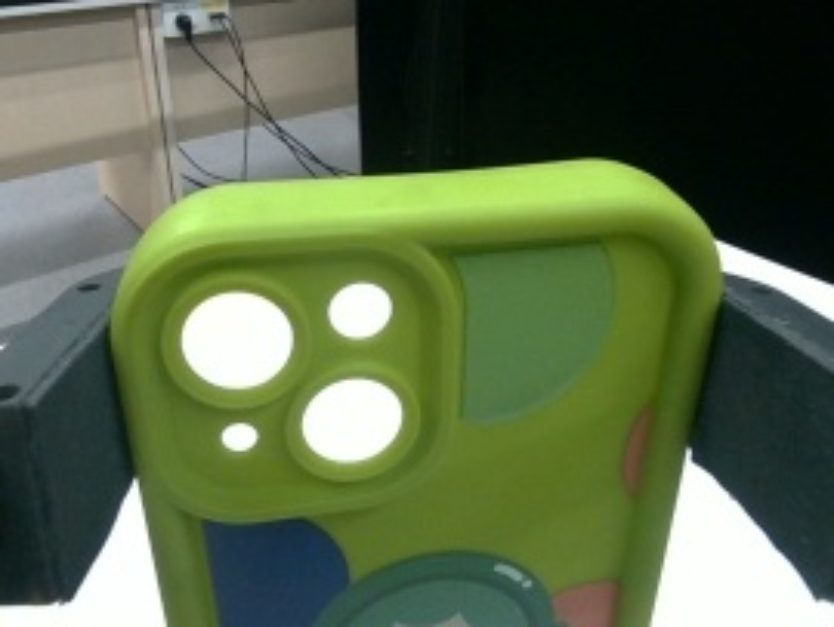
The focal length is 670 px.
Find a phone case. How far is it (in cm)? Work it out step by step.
Pixel: (409, 344)
Endpoints: (122, 393), (696, 393)
Span in pixels = 696 − 122 = 574 px
Real span ≈ 7.2 cm
Depth = focal length × real span ÷ span in pixels = 670 × 7.2 ÷ 574 = 8.4 cm
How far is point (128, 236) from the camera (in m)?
2.003
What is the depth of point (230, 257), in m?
0.074
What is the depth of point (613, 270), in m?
0.079
